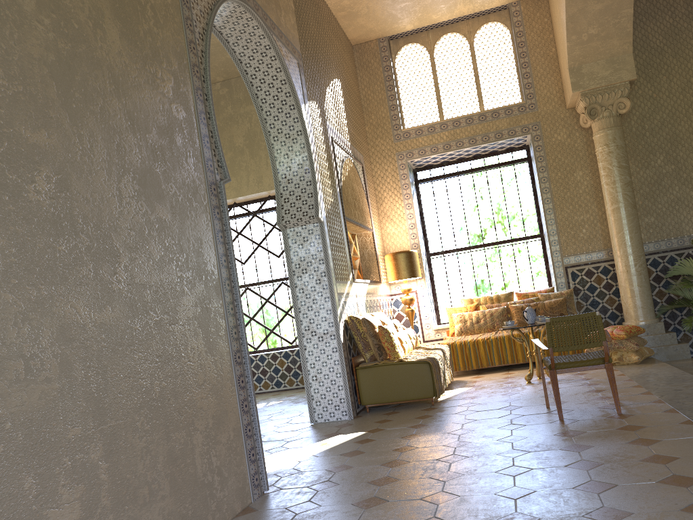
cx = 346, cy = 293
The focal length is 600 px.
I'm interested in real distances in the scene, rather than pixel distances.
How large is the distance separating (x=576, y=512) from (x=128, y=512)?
9.94 feet

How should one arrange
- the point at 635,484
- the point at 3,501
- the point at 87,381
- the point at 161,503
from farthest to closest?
the point at 635,484, the point at 161,503, the point at 87,381, the point at 3,501

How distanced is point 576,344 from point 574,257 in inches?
260

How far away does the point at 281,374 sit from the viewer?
48.7 feet

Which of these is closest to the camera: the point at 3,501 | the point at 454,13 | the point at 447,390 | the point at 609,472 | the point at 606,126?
the point at 3,501

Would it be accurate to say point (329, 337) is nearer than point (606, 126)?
Yes

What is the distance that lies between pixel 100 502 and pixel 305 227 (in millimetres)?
6265

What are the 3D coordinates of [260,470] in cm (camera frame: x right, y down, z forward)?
(-84, 174, 589)

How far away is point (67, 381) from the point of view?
11.7ft

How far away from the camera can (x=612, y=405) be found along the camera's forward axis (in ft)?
24.3

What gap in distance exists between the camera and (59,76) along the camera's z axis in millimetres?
3917

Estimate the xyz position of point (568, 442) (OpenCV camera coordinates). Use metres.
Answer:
(2.23, 1.50, 6.03)

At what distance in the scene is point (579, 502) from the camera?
4.35 meters

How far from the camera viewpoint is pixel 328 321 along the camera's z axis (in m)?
9.33

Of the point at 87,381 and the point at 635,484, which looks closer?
the point at 87,381

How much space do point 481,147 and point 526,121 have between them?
43.5 inches

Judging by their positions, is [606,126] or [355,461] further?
[606,126]

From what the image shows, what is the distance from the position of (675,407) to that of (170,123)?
6.16 meters

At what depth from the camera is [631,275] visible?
12.0 metres

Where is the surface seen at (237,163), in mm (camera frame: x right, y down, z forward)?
(-2764, -3285, 15154)

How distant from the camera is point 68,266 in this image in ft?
12.2

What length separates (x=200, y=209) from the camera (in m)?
5.53

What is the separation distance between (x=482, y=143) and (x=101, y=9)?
1043cm
